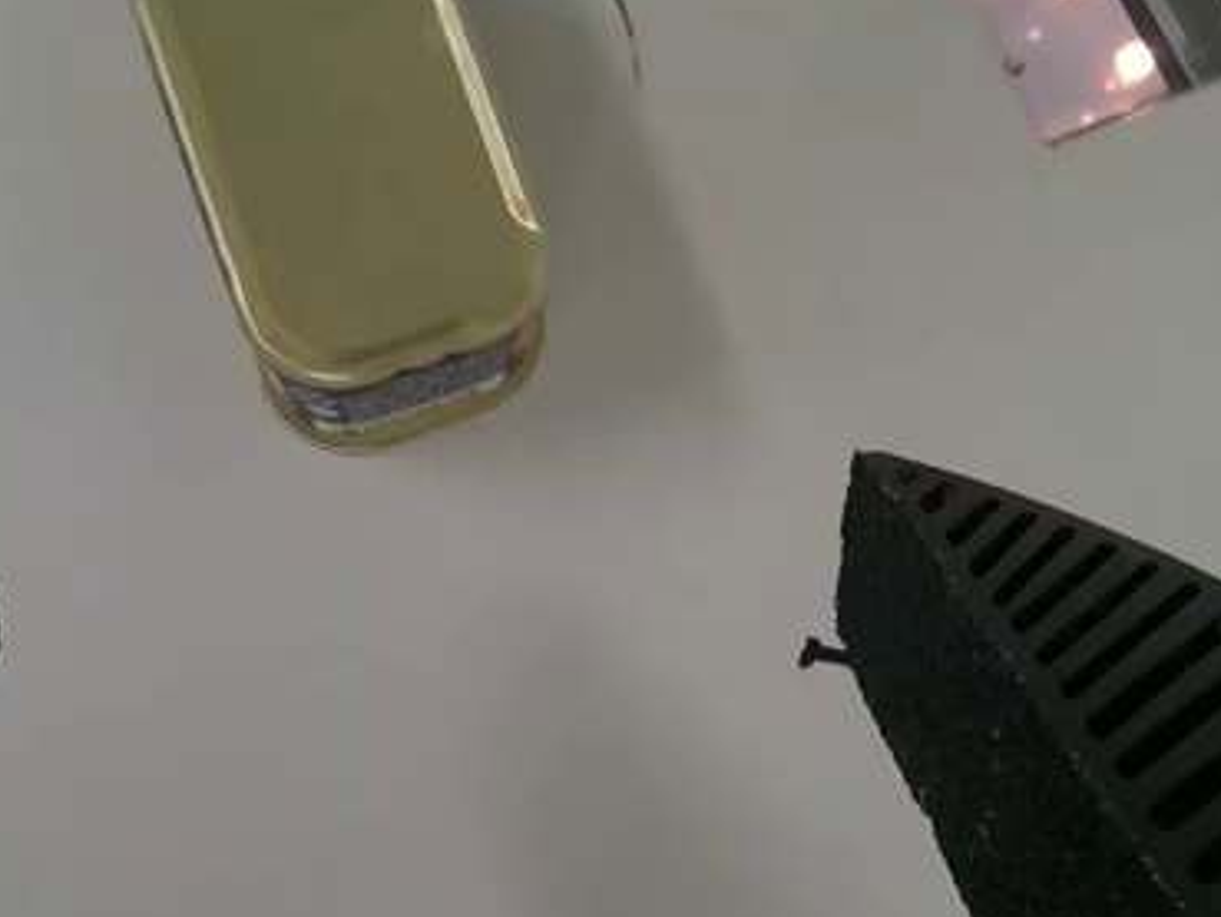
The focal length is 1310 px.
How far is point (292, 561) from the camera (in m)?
0.250
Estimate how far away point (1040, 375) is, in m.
0.261
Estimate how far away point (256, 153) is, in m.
0.208
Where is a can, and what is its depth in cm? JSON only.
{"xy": [339, 124], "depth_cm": 21.0}
